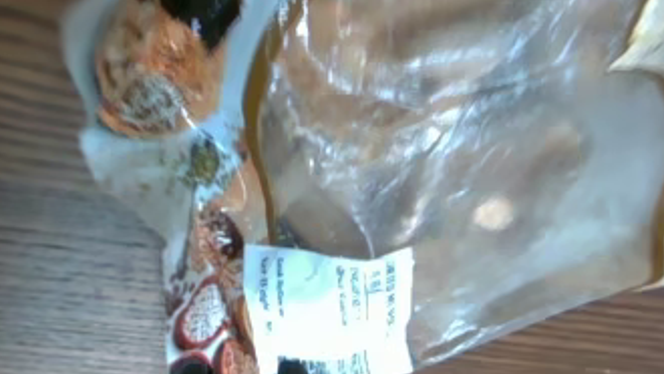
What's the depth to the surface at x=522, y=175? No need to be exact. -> About 0.16 meters.
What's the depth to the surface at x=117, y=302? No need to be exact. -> About 0.18 meters.
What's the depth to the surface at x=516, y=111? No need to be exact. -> About 0.15 meters.
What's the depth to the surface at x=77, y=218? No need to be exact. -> About 0.17 meters.
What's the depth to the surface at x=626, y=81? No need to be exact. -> About 0.16 meters.
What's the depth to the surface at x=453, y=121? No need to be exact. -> About 0.15 meters.
